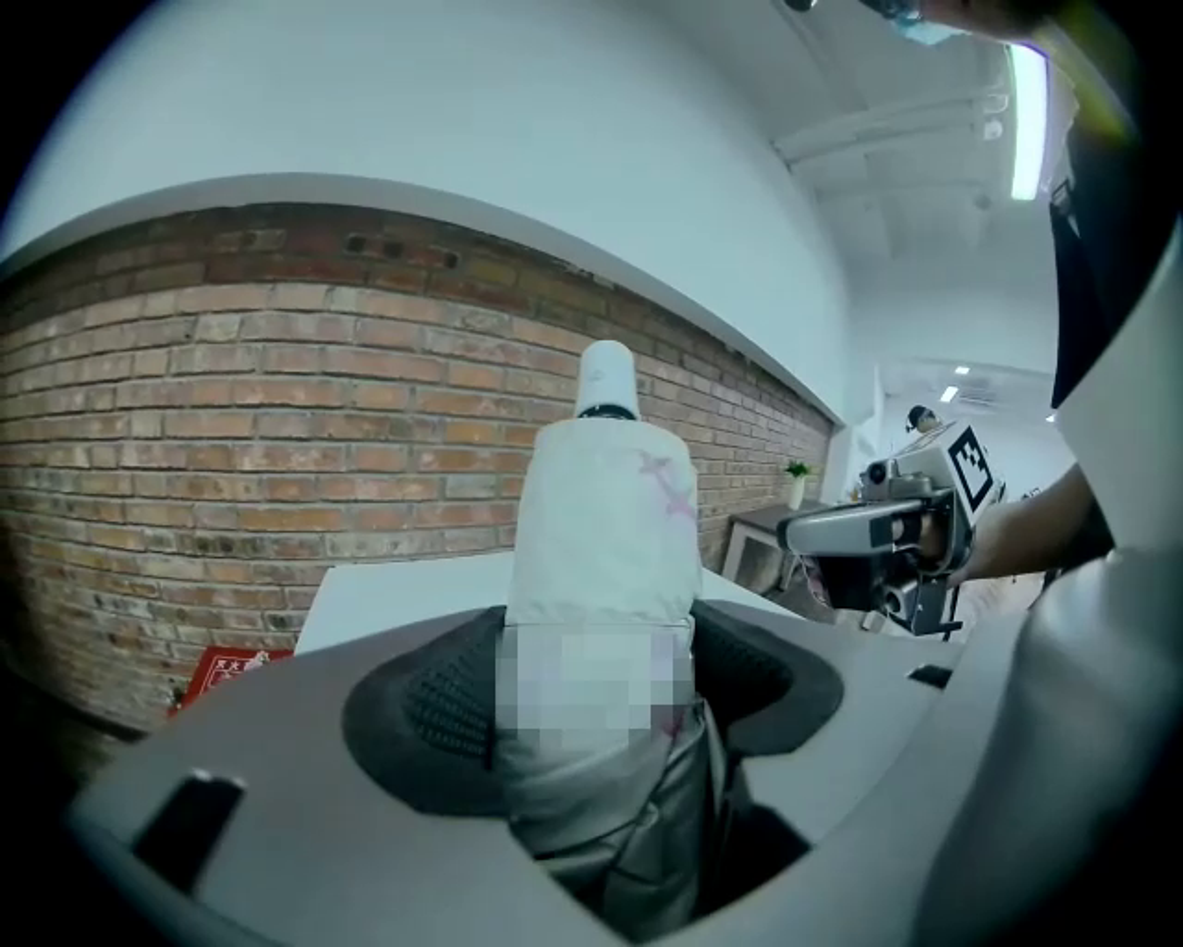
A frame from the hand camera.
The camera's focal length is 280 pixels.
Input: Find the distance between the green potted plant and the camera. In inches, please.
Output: Approx. 51.9 in
